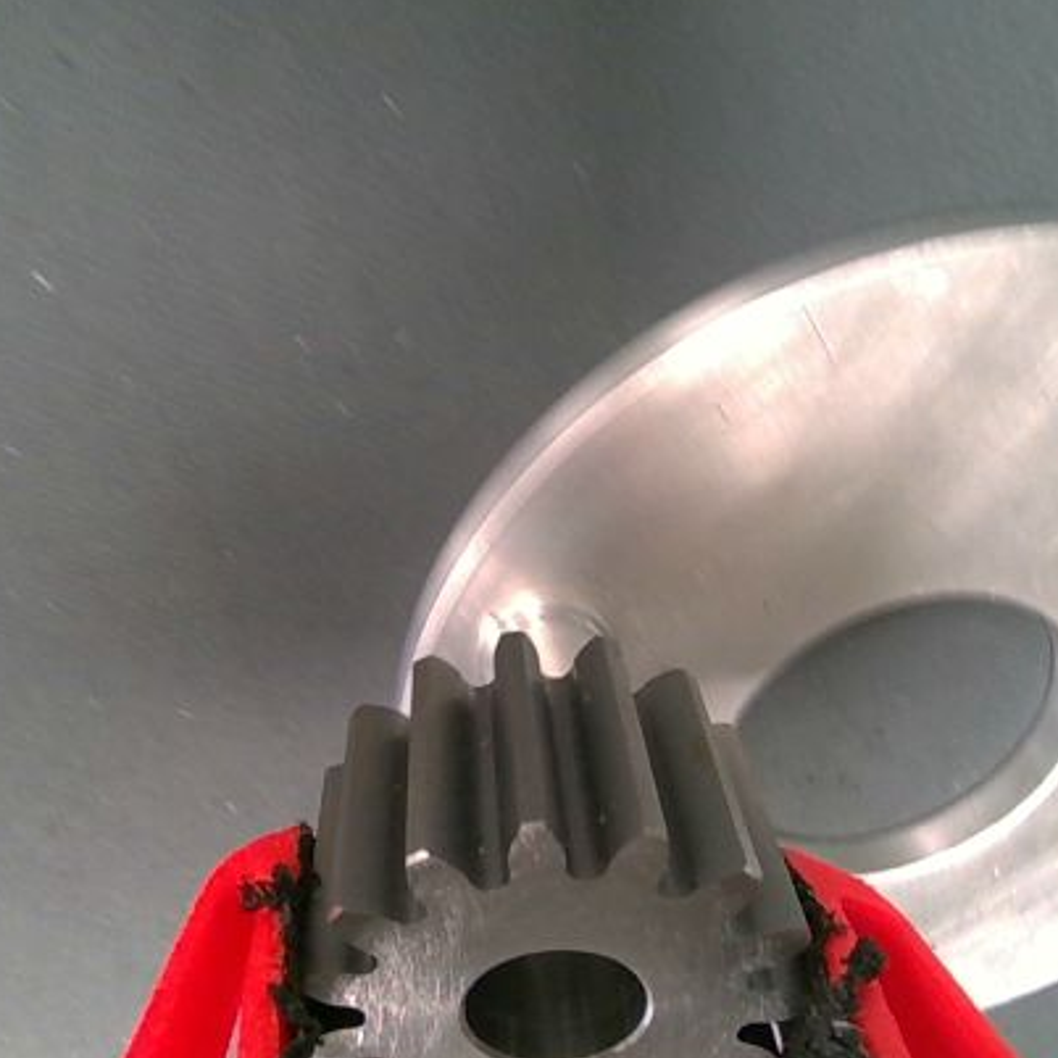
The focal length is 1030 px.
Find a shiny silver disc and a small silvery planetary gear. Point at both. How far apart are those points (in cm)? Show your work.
Shiny silver disc: at (1014, 417), depth ~ 11.3 cm
Small silvery planetary gear: at (559, 917), depth ~ 7.5 cm
Difference in the image plane ~ 7.1 cm
Depth difference = 11.3 - 7.5 = 3.8 cm
Distance = sqrt(difference in the image plane**2 + depth difference**2) = sqrt(7.1**2 + 3.8**2) = 8.1 cm
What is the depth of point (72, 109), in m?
0.092
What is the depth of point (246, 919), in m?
0.079
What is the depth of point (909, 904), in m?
0.157
